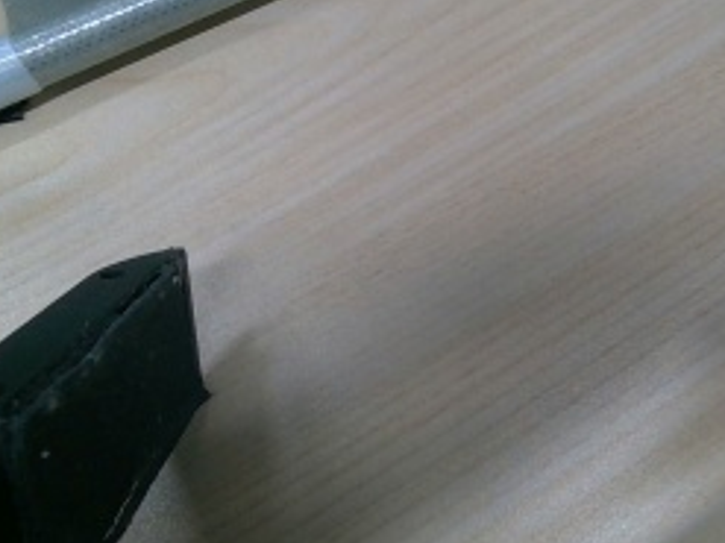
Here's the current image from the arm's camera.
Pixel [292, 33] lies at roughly 13.3 centimeters from the camera.
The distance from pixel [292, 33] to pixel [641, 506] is 10.9 centimeters.
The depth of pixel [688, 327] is 9.9 centimeters.
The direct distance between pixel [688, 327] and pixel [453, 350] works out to 3.9 centimeters.
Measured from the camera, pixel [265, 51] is 13.1 centimeters away.
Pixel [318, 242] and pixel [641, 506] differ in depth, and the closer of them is pixel [641, 506].
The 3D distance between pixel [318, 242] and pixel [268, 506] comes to 4.3 centimeters.
